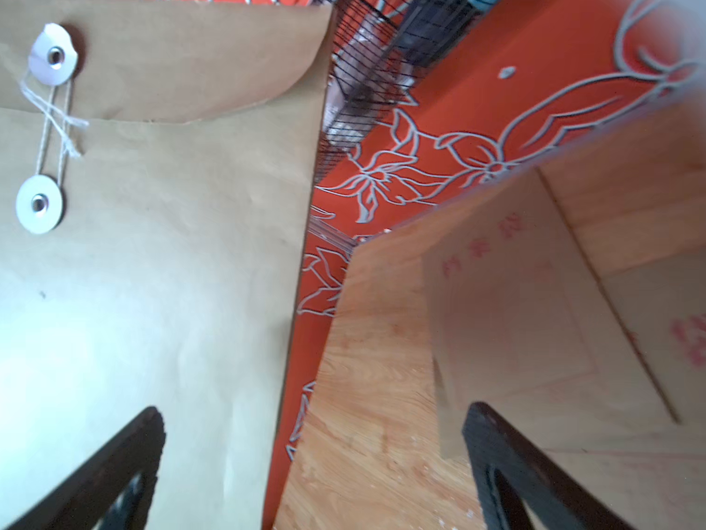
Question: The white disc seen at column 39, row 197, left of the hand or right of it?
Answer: left

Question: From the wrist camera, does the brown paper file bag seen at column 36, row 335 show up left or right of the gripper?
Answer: left

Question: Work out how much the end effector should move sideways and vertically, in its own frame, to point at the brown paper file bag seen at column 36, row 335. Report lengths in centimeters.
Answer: left by 15.1 centimetres, then down by 3.0 centimetres

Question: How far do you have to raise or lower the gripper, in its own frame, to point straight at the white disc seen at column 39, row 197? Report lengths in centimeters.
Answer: up by 3.0 centimetres

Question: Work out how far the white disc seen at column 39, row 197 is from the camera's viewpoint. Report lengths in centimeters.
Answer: 17.6 centimetres

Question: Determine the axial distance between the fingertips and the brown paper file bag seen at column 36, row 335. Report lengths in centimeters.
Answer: 6.6 centimetres

